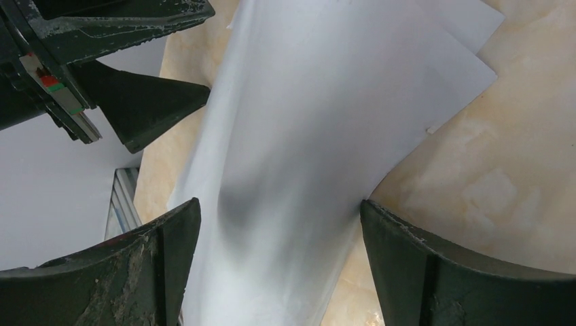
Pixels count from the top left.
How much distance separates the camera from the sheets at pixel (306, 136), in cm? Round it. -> The camera is 16 cm from the sheets at pixel (306, 136).
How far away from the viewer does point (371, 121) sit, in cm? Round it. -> 13 cm, roughly.
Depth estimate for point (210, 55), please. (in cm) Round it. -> 24 cm or so.
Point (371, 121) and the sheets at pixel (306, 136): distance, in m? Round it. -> Straight line: 0.04 m.
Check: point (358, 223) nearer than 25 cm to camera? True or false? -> true
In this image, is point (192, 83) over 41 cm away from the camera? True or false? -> false
